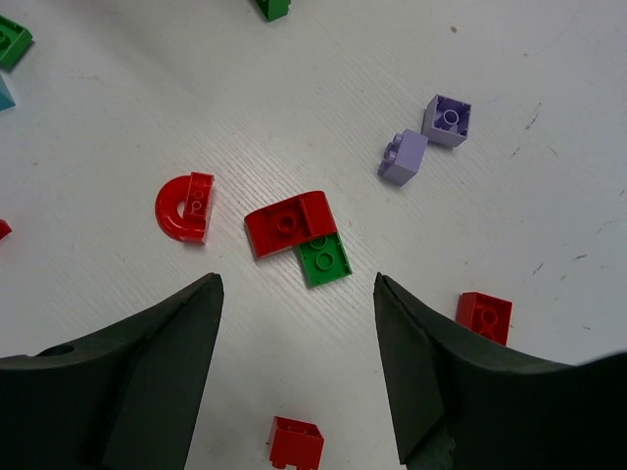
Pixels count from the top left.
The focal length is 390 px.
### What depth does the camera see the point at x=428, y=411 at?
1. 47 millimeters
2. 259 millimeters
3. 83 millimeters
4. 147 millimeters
3

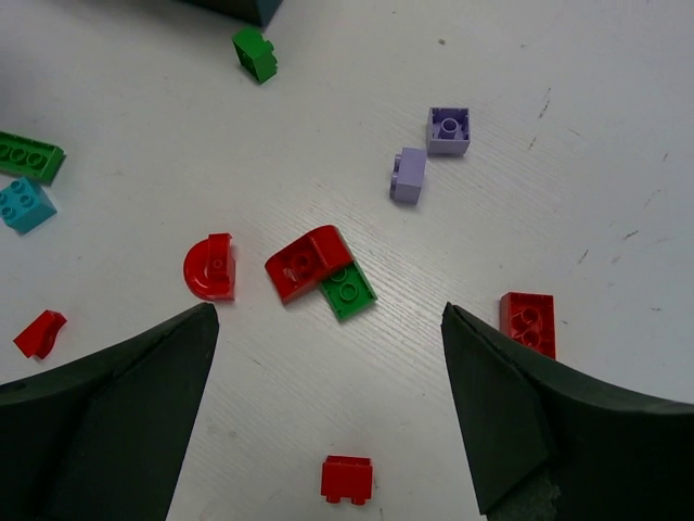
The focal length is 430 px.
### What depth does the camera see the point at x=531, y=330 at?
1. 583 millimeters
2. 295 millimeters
2

